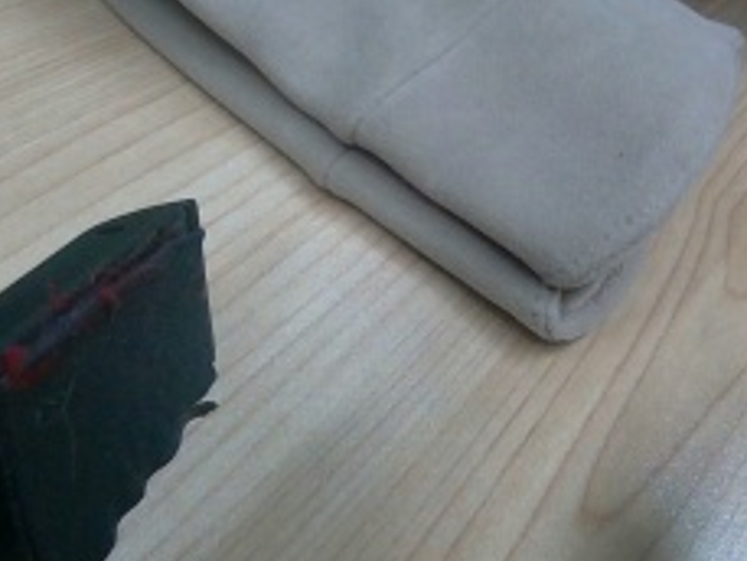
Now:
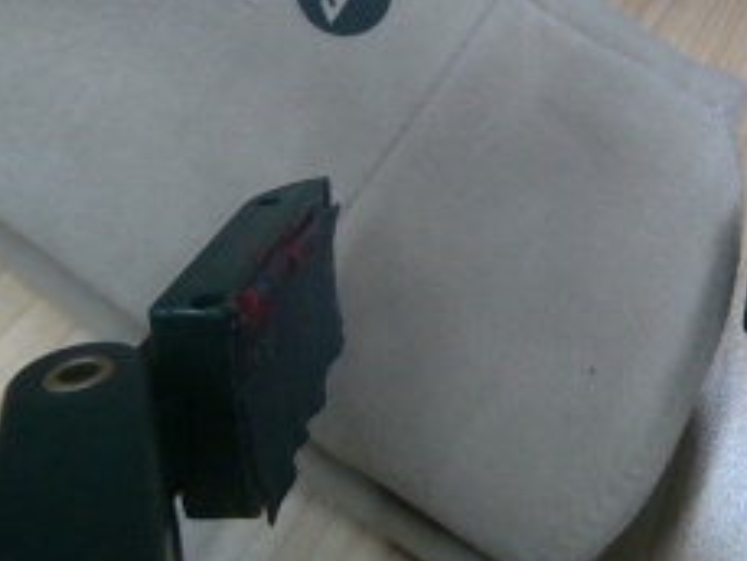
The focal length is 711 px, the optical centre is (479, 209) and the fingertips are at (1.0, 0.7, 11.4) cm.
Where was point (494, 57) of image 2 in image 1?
out of view
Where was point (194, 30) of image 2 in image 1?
out of view
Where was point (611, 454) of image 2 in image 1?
[632, 200]
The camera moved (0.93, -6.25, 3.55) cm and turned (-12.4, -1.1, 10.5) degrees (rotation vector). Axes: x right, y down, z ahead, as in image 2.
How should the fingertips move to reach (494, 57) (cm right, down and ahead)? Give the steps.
Same point in image 1: out of view, so can't triangulate
Depth by eye ~ 11.4 cm
Right of the camera = (x - centre x) * depth / focal length = (494 - 479) * 11.4 / 711 = 0.2 cm
Down from the camera = (y - centre y) * depth / focal length = (57 - 209) * 11.4 / 711 = -2.4 cm
From the fingertips = (right, down, depth) - fingertips = (0.2, -2.4, 11.4) - (1.0, 0.7, 11.4) = (-0.8, -3.1, 0.0) cm
Between the fingers? no
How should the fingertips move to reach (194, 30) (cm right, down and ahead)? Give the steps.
Same point in image 1: out of view, so can't triangulate
Depth by eye ~ 11.2 cm
Right of the camera = (x - centre x) * depth / focal length = (194 - 479) * 11.2 / 711 = -4.5 cm
Down from the camera = (y - centre y) * depth / focal length = (30 - 209) * 11.2 / 711 = -2.8 cm
From the fingertips = (right, down, depth) - fingertips = (-4.5, -2.8, 11.2) - (1.0, 0.7, 11.4) = (-5.5, -3.5, -0.2) cm
Between the fingers? no
